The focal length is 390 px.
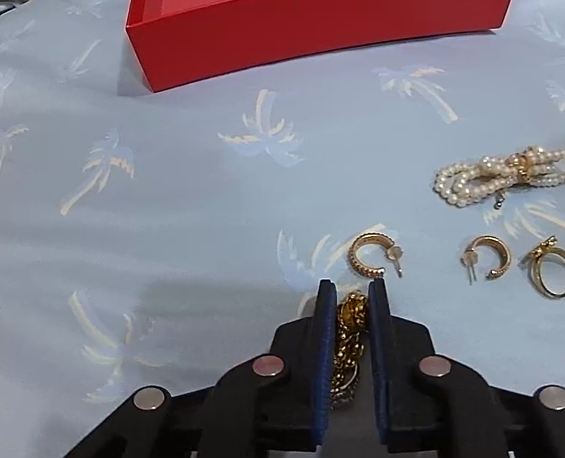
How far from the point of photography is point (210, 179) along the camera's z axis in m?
0.170

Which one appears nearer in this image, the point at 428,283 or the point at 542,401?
the point at 542,401

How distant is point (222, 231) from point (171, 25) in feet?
0.367

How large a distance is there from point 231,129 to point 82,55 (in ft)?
0.526

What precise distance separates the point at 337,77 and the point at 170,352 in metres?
0.163

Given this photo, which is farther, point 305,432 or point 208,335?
point 208,335

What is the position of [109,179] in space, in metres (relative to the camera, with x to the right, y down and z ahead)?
(-0.085, -0.022, 0.176)

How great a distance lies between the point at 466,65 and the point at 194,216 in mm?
179

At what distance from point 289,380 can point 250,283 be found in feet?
0.199

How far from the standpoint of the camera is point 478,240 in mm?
134

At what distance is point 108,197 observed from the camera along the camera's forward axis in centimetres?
17.0

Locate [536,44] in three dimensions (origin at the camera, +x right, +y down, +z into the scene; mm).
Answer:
(181, -133, 216)

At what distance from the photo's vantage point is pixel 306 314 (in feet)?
0.429

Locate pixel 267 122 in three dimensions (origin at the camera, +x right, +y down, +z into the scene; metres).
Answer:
(-0.008, -0.052, 0.187)

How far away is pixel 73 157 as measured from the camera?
0.189m

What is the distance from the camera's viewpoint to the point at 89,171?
181 mm

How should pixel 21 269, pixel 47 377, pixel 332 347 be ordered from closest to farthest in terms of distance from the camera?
pixel 332 347
pixel 47 377
pixel 21 269

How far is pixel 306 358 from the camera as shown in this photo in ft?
0.290

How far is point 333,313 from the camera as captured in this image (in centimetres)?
10.7

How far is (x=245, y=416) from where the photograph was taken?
0.069m

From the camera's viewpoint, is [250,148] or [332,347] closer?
[332,347]

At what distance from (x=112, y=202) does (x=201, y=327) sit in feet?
0.250

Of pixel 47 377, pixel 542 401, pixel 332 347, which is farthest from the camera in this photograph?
pixel 47 377
